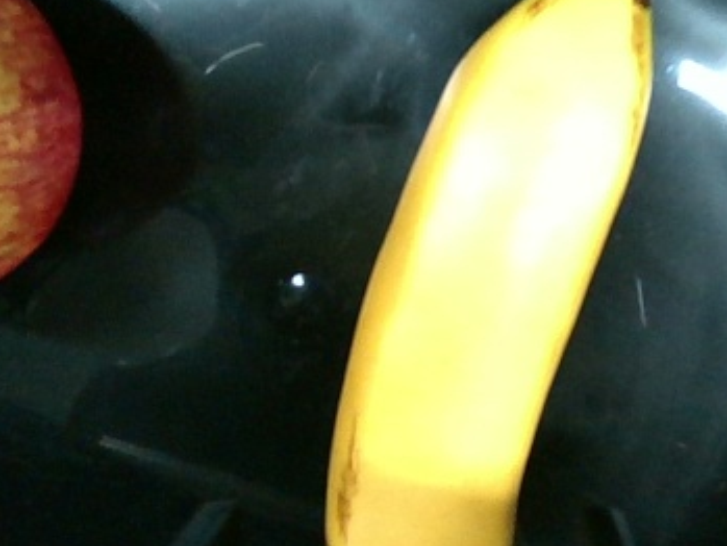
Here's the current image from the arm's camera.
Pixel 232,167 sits 17.2 centimetres from the camera.
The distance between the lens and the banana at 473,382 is 13.1 centimetres.
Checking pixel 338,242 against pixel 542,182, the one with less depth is pixel 542,182.
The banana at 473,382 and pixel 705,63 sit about 8.1 centimetres from each other.
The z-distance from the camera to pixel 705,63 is 15.3 centimetres.
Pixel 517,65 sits 12.4 centimetres from the camera.
